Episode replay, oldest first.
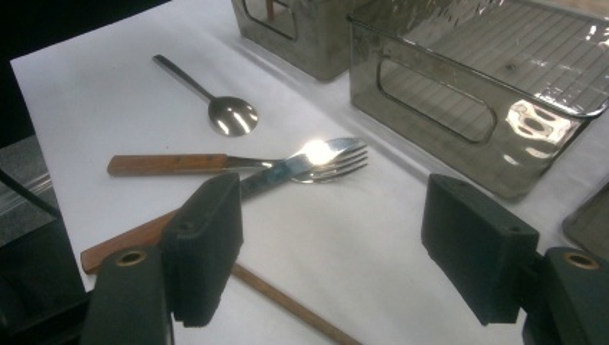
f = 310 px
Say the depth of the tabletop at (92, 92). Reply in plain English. Depth: 32.4 centimetres.
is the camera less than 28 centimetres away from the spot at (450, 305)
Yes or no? yes
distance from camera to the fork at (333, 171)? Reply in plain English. The depth is 22.8 centimetres.
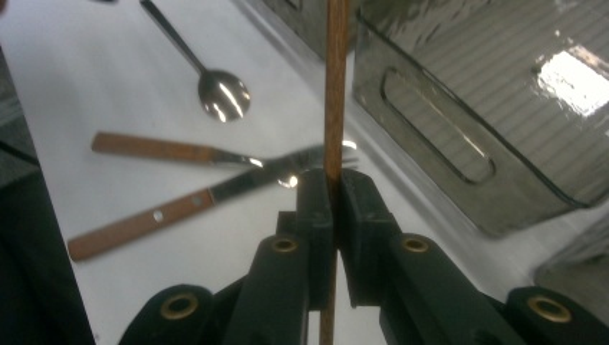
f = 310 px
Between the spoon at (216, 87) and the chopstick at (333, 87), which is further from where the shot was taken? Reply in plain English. The spoon is the more distant one.
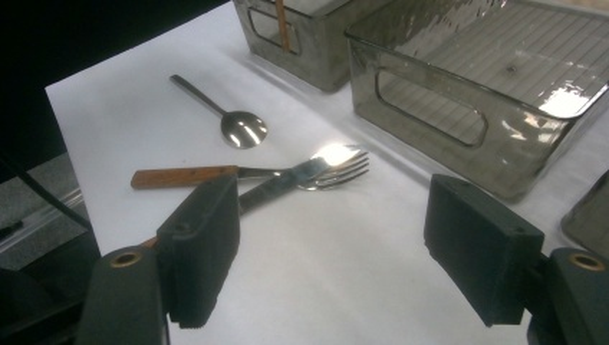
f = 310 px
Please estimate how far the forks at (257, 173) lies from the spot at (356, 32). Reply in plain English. That's roughly 13.2 centimetres.
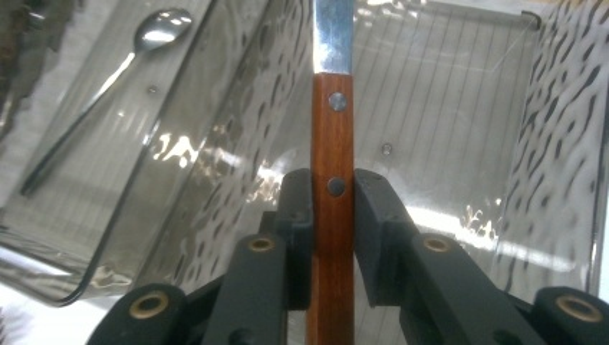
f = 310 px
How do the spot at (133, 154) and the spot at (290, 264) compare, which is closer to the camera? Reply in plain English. It's the spot at (290, 264).
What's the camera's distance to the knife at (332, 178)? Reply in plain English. About 8.5 centimetres from the camera.
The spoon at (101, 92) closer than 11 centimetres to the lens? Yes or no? no
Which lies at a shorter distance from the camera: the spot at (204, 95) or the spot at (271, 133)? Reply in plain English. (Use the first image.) The spot at (271, 133) is closest.
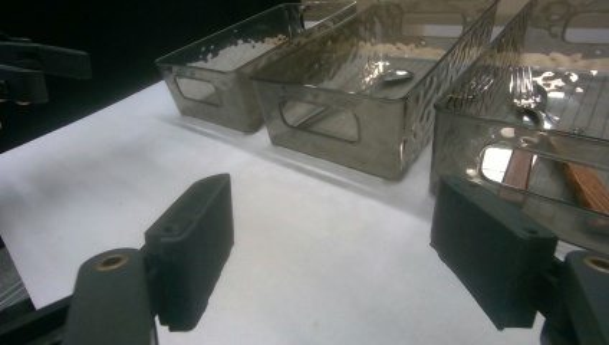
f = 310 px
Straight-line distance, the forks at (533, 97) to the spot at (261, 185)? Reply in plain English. The distance is about 29.2 centimetres.
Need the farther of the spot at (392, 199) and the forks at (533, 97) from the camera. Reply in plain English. The forks at (533, 97) lie farther out.
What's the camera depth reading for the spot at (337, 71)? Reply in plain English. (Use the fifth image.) 40.3 centimetres or so.
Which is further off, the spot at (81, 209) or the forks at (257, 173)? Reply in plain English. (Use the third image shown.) The spot at (81, 209) is further.
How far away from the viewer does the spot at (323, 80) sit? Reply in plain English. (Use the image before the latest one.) 8.7 centimetres.
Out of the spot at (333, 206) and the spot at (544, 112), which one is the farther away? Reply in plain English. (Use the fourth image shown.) It's the spot at (544, 112).
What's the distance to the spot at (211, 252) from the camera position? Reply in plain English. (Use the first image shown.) About 7.3 centimetres.
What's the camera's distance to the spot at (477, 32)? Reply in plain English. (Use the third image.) 32.5 centimetres.
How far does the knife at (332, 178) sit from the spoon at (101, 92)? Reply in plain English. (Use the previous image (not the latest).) approx 24.0 centimetres
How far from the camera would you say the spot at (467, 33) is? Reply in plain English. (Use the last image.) 28.6 centimetres.
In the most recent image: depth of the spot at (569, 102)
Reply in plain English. That's 30.3 centimetres.
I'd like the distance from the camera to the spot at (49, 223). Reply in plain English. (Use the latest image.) The camera is 29.8 centimetres from the spot at (49, 223).
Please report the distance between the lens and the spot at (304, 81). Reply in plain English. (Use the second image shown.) It's roughly 25.9 centimetres from the lens.
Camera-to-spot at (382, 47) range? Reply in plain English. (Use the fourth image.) 22.5 centimetres from the camera.
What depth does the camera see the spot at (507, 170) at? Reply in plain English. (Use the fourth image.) The camera is 18.9 centimetres from the spot at (507, 170).
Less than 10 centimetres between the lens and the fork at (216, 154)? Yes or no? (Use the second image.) no
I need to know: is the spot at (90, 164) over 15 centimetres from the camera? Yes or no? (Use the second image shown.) yes
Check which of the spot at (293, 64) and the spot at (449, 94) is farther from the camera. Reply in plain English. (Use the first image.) The spot at (293, 64) is deeper.
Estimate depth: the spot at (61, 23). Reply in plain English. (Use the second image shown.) The spot at (61, 23) sits about 30.5 centimetres away.
